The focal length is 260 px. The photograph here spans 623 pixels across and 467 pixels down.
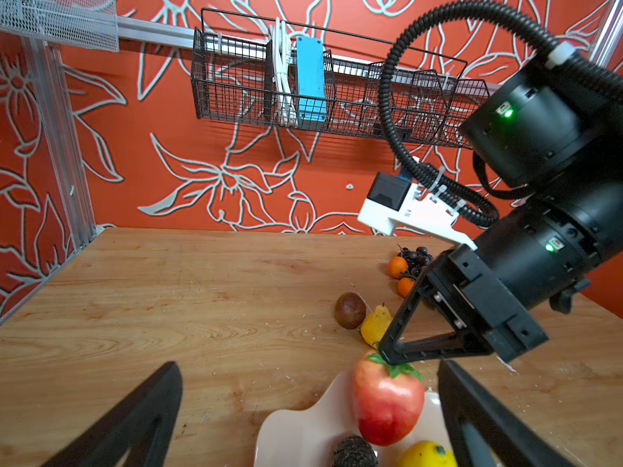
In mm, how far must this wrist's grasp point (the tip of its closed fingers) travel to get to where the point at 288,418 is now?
193

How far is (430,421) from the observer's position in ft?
0.898

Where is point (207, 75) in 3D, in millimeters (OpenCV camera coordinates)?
(-213, -303, 522)

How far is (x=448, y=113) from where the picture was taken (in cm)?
62.7

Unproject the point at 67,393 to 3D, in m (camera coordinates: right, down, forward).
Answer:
(-0.278, 0.170, 0.300)

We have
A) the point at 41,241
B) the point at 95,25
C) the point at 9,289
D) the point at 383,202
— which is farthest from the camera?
the point at 41,241

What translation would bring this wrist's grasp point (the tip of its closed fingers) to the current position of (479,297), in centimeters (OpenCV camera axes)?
(10.7, -1.1, 7.0)

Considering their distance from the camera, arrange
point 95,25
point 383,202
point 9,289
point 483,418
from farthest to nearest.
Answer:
point 9,289
point 95,25
point 383,202
point 483,418

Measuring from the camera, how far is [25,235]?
0.460 metres

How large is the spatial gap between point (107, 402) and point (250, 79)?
551mm

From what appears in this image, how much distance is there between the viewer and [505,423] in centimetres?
6.7

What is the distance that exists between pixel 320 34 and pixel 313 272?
46.4 cm

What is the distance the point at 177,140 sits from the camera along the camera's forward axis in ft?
1.869

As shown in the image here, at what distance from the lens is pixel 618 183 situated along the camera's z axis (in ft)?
0.516

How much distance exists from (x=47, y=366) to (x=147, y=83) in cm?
47.6

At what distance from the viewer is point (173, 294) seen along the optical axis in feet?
1.494

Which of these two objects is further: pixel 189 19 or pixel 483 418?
pixel 189 19

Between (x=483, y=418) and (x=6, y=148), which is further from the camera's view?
(x=6, y=148)

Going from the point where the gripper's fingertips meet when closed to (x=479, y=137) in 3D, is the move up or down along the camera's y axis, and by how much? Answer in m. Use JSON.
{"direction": "up", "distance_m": 0.110}

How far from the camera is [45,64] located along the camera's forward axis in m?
0.453

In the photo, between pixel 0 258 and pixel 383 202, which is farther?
pixel 0 258

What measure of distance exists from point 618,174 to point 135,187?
0.735 m

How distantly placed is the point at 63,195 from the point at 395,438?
0.712 m

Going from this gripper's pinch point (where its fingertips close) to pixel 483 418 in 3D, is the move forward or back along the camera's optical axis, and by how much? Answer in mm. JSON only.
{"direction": "back", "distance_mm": 23}

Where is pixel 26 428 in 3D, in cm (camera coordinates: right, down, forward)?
(-28.9, 18.4, 26.8)

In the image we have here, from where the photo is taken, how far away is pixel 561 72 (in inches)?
5.93

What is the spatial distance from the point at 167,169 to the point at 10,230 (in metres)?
0.271
